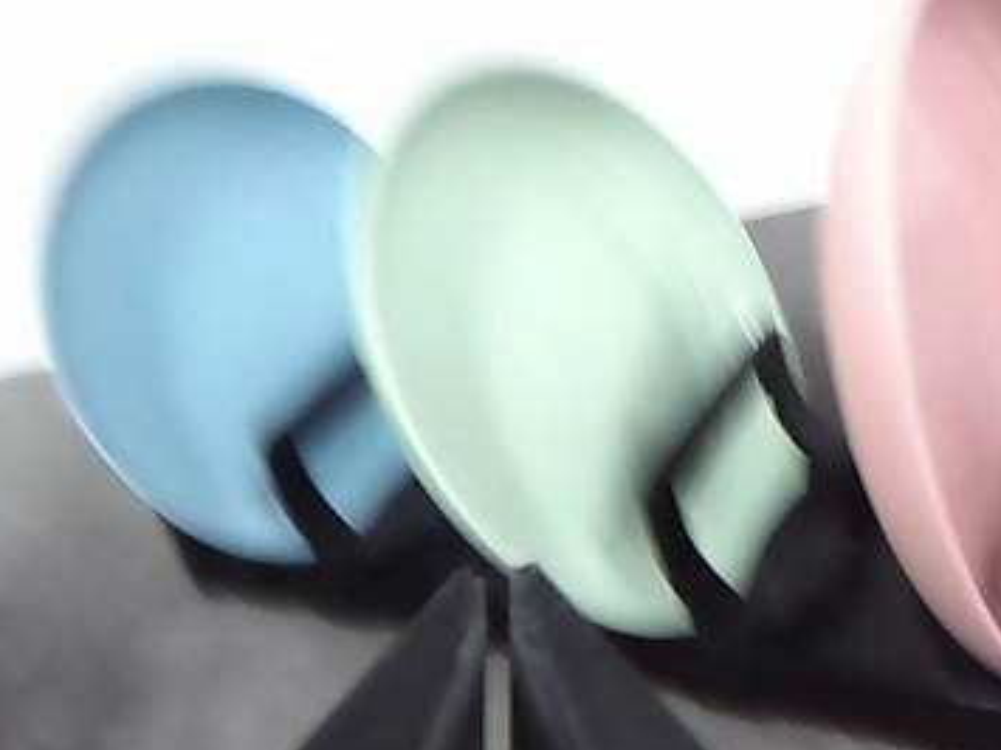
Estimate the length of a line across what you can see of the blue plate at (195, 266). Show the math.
Physical size ≈ 18.7 cm
Edge pixels: (180, 526), (219, 79)
Size in pixels = √((219 − 180)² + (526 − 79)²) = 449 px
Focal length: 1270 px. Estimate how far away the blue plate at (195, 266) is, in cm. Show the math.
Depth = focal length × physical size ÷ size in pixels = 1270 × 18.7 ÷ 449 = 52.9 cm
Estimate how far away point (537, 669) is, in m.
0.103
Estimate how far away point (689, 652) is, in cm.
39.6
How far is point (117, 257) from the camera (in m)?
0.496
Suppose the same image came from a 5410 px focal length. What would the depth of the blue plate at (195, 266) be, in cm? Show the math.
Depth = focal length × physical size ÷ size in pixels = 5410 × 18.7 ÷ 449 = 225.3 cm
